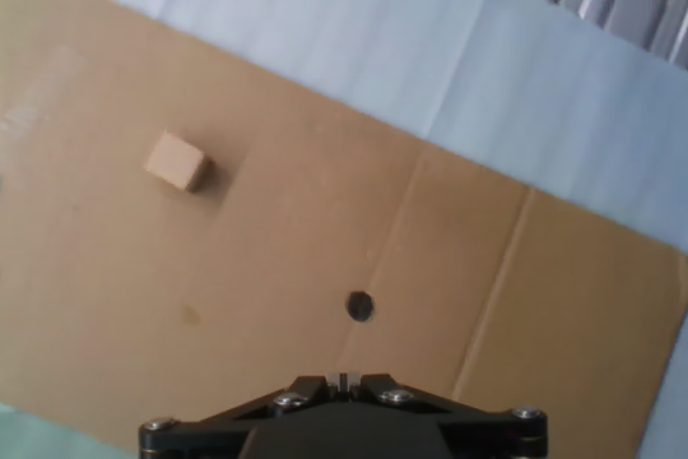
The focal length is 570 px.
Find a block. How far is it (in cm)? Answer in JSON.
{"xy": [179, 161], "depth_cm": 38.4}
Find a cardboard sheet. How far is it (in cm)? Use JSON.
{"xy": [144, 298], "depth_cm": 40.9}
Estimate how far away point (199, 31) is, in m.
0.42
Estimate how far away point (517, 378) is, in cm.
42.3
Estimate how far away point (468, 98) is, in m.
0.44
